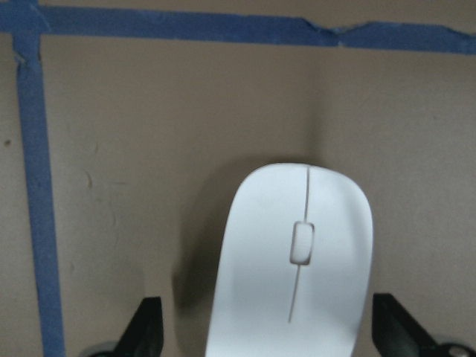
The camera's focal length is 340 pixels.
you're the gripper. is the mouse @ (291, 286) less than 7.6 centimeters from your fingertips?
yes

